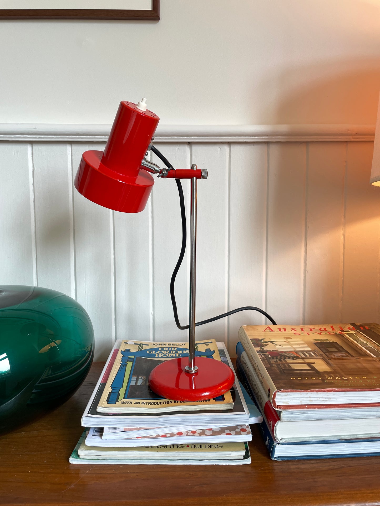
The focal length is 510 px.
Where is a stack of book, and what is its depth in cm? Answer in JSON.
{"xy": [162, 418], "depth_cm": 68.2}
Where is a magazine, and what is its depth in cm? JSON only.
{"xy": [161, 457], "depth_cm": 66.6}
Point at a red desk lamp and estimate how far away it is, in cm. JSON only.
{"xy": [132, 195], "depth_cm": 69.4}
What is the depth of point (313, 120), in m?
1.006
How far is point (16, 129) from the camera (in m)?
0.960
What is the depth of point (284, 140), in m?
0.996
